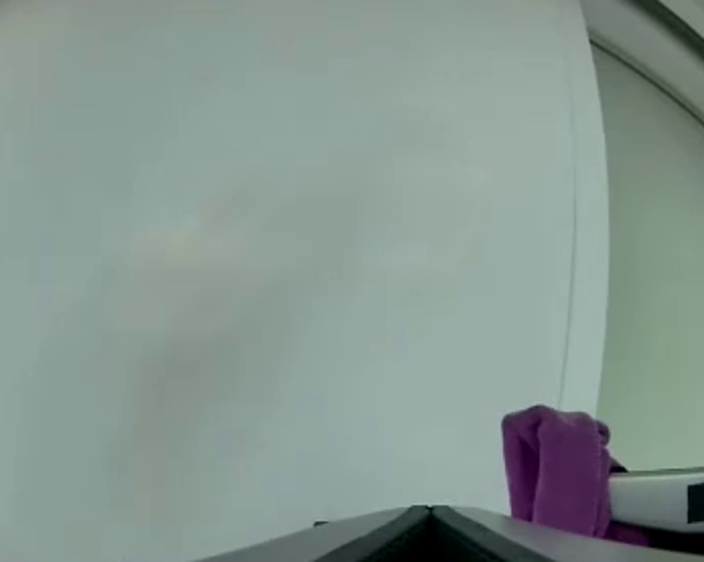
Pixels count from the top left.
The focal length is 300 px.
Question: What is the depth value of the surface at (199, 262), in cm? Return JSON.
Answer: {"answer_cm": 50.0}

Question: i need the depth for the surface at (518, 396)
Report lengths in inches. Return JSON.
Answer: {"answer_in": 17.4}

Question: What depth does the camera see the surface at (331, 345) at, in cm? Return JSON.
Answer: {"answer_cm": 46.5}

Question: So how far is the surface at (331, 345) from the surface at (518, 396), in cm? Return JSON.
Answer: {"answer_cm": 32.7}

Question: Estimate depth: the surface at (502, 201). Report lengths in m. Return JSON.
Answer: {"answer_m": 0.527}

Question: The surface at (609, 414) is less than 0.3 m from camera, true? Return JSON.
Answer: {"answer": false}

